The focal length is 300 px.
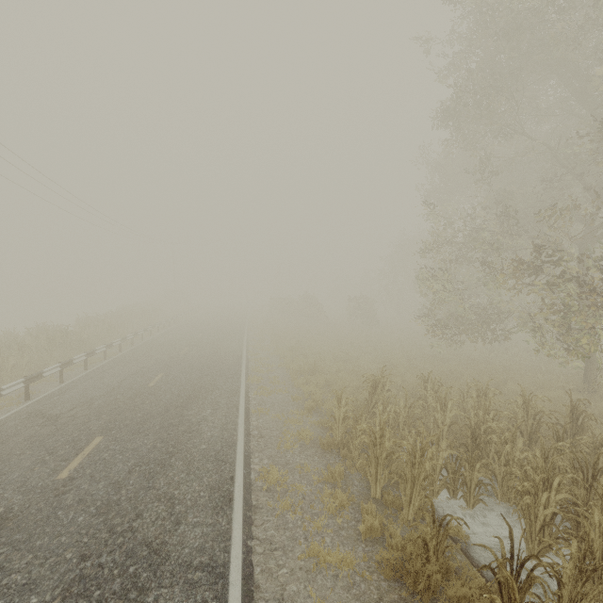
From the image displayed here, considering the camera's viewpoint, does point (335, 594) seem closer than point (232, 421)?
Yes

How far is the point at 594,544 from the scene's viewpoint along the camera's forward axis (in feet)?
13.8

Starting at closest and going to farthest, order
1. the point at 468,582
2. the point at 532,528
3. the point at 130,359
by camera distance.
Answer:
the point at 468,582 → the point at 532,528 → the point at 130,359

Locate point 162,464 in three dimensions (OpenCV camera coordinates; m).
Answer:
(-3.16, 3.70, 6.86)

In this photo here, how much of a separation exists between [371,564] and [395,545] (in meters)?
0.50

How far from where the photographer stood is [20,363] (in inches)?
523

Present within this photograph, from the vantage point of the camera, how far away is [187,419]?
914cm

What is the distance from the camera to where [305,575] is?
4.53 m

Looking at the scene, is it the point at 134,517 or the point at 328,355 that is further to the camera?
the point at 328,355

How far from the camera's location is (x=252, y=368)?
15273mm

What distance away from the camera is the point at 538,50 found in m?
11.4

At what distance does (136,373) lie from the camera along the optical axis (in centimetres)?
1369

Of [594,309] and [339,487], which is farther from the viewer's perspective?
[594,309]

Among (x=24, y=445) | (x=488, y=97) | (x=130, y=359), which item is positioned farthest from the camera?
(x=130, y=359)

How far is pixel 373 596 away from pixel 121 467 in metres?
5.57

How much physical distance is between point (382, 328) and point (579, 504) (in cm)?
2596

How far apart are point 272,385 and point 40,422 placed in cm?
769

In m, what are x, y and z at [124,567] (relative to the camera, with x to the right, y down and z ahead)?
(-2.55, 3.83, 4.34)

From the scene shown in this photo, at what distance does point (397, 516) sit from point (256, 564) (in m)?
2.74

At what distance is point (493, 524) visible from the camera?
6.02 m

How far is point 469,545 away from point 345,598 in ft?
8.99

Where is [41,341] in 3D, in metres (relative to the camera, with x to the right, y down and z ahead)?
(-12.95, 2.00, 15.04)

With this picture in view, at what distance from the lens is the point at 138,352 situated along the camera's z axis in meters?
18.1
